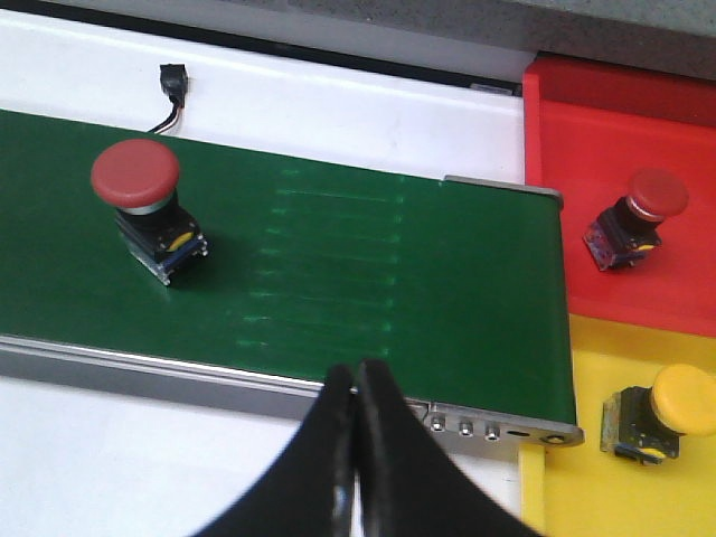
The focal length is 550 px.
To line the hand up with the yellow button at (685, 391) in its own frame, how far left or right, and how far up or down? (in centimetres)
right 16.7 cm, then down 9.6 cm

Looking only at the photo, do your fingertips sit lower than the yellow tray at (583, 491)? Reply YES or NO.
NO

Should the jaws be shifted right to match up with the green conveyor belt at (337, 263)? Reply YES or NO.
NO

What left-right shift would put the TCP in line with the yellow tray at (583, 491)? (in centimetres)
right 13.1 cm

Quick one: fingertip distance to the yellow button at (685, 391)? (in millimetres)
~243 mm

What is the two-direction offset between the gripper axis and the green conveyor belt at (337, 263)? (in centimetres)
left 1.5 cm, then down 4.6 cm

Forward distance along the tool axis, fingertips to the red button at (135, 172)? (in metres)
~0.147 m

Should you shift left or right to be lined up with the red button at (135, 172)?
left

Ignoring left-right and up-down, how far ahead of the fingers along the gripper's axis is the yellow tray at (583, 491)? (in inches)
~6.4 in

